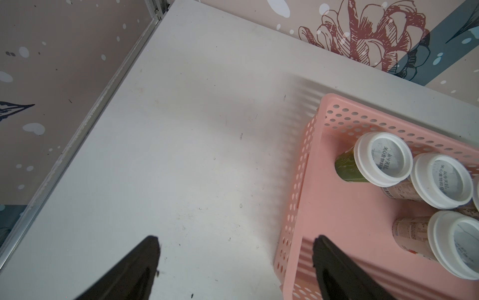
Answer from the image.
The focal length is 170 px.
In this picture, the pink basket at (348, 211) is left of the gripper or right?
Right
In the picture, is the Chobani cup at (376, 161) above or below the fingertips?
Above
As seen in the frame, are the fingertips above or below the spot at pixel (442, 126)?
Below
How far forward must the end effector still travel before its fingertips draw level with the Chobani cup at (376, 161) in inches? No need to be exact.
5 inches
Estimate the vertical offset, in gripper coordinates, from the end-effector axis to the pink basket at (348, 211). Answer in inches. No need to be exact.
5 inches down
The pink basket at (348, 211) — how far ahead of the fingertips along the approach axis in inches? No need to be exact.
6 inches
